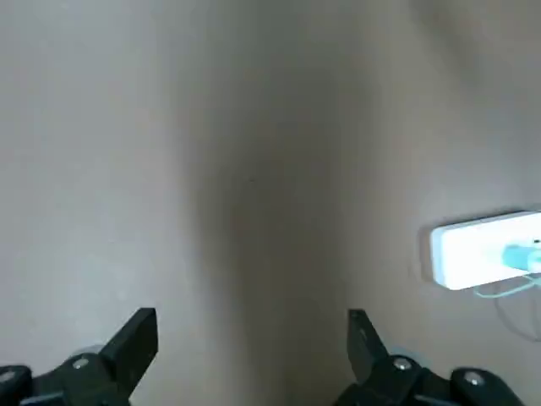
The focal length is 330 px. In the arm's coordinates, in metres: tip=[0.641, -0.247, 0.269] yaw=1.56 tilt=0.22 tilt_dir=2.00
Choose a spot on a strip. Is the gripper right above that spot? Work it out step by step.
Strip: pixel (485, 250)
Where the gripper would land: (227, 241)
Gap right in the picture: about 0.362 m
Gap up in the picture: about -0.023 m
Picture right, in the arm's axes = (cos(yaw), sin(yaw)) = (cos(1.56), sin(1.56)) = (0.011, 1.000)
Picture up, in the arm's axes = (-sin(yaw), cos(yaw)) = (-1.000, 0.011)
Move = gap right * picture right + gap up * picture up = 0.362 * (0.011, 1.000) + (-0.023) * (-1.000, 0.011) = (0.027, 0.362) m
Target = tip + move = (0.641, -0.247) + (0.027, 0.362) = (0.668, 0.115) m
Length of the move = sqrt(0.027^2 + 0.362^2) = 0.363 m
Lined up (within 0.02 m)? 0.363 >= 0.02, so no
